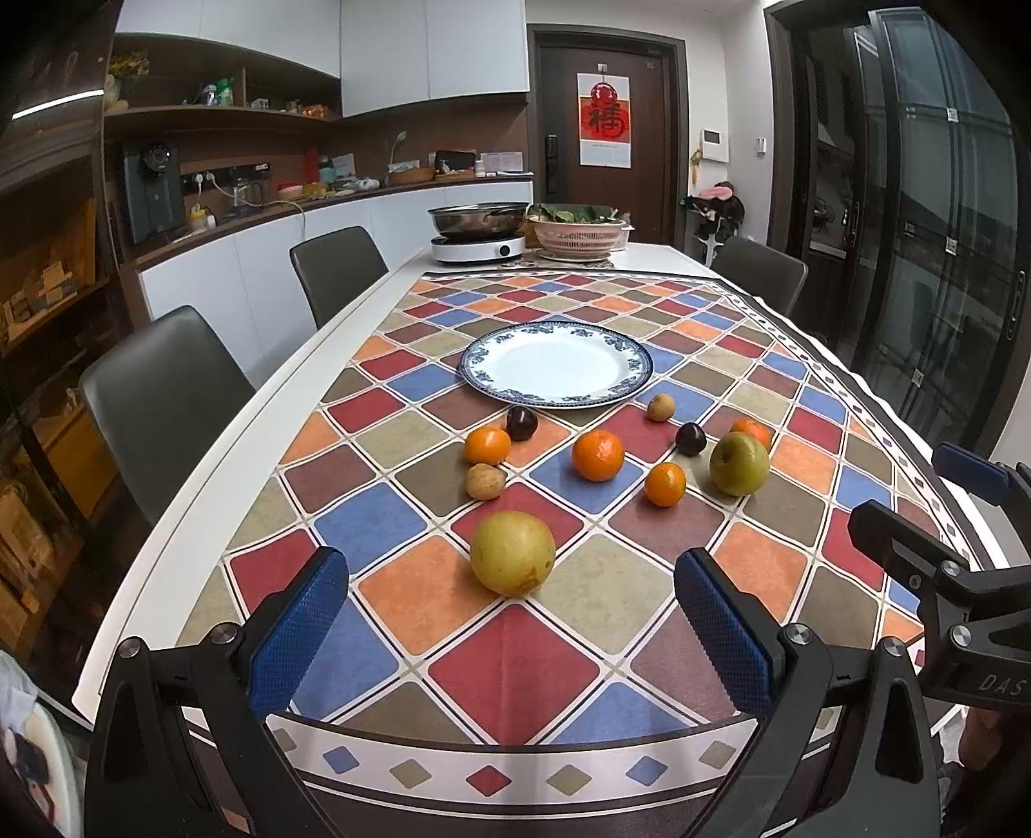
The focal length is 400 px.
Tell me how wide the yellow pear is. Tell me briefly.

The real width of the yellow pear is roughly 4.7cm.

Between the yellow pear and the plate, which is at greater depth? Answer in a sentence.

Comparing the yellow pear with the plate, the object at greater depth is the plate.

What distance separates the tabletop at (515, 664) from the plate at (555, 365)? Answer in a sentence.

The distance of the tabletop from the plate is about 33.3cm.

